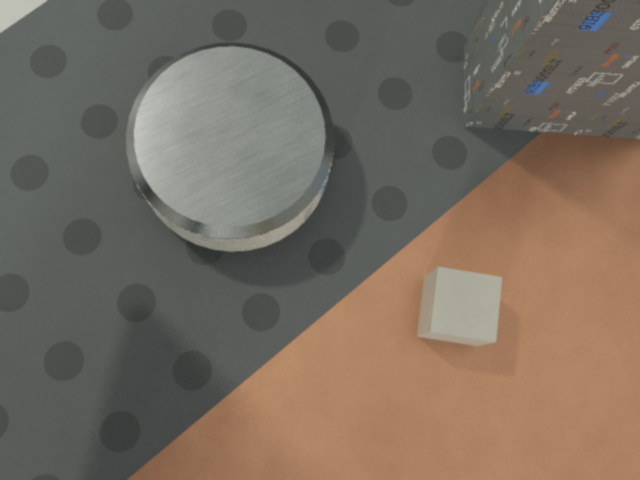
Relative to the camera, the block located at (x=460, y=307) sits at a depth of 27.8 centimetres.
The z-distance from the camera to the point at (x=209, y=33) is 32.5 centimetres.
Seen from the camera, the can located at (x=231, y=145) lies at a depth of 27.7 centimetres.
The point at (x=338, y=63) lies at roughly 32.6 centimetres from the camera.
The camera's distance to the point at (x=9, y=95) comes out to 31.2 centimetres.
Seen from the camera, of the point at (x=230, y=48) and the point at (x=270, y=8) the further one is the point at (x=270, y=8).
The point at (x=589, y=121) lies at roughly 30.9 centimetres from the camera.
